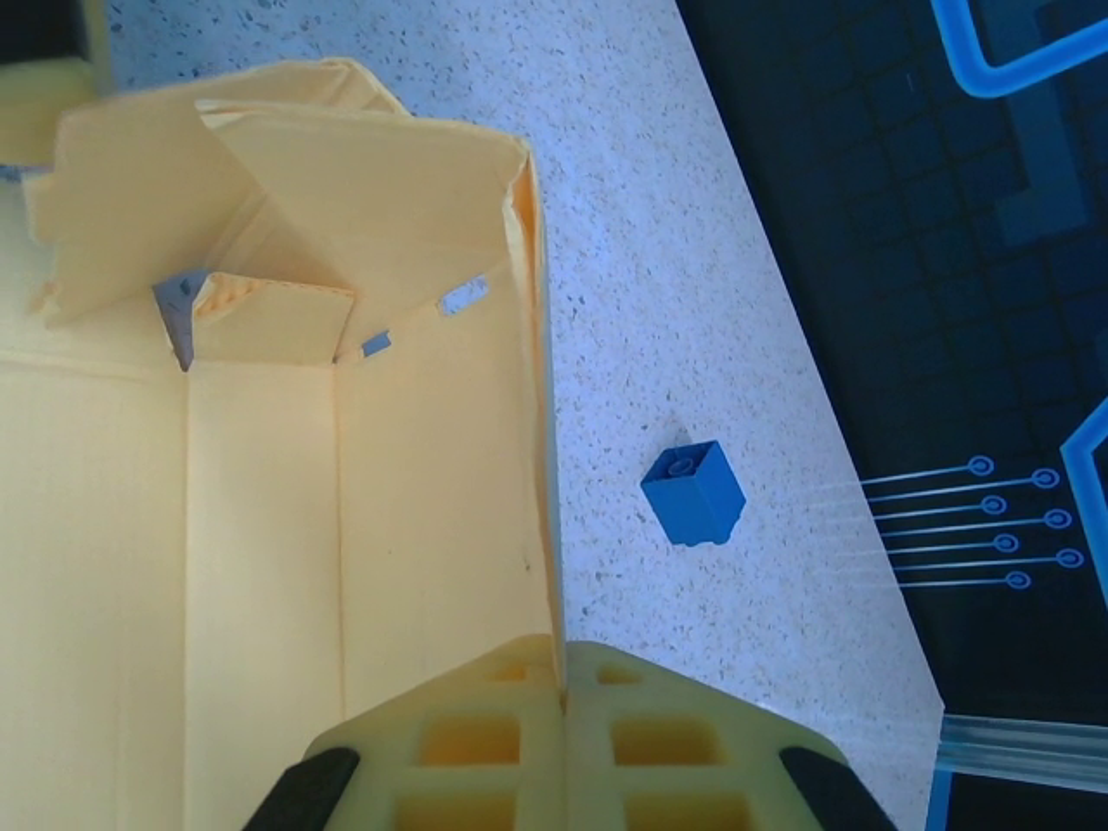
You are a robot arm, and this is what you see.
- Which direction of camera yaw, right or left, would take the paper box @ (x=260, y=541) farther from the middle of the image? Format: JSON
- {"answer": "right"}
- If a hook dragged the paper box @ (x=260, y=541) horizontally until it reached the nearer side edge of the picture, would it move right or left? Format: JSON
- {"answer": "left"}
